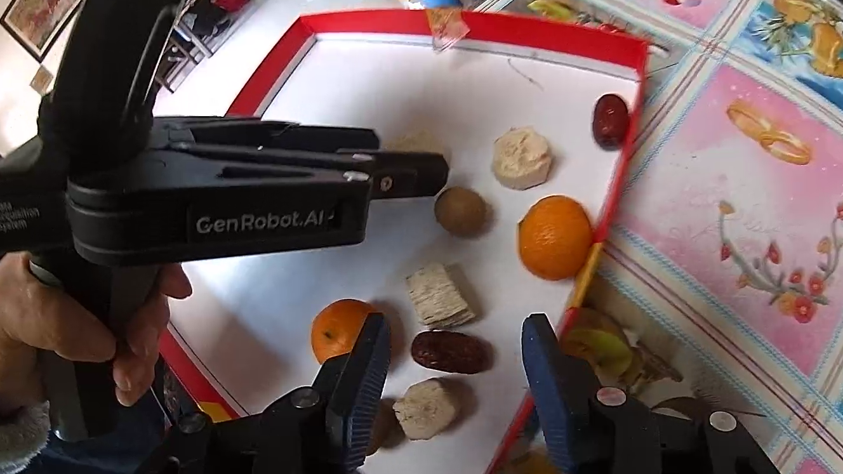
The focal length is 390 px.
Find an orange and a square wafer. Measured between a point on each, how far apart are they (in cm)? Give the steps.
Orange: at (554, 237), depth: about 13.7 cm
Square wafer: at (441, 294), depth: about 14.6 cm
Difference in the image plane: about 4.6 cm
Depth difference = 14.6 - 13.7 = 0.9 cm
Total distance = sqrt(difference in the image plane^2 + depth difference^2) = sqrt(4.6^2 + 0.9^2) = 4.7 cm
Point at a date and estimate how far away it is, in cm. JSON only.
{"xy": [449, 352], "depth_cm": 14.3}
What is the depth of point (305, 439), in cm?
6.7
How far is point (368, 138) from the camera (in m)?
0.20
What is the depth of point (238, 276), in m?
0.21
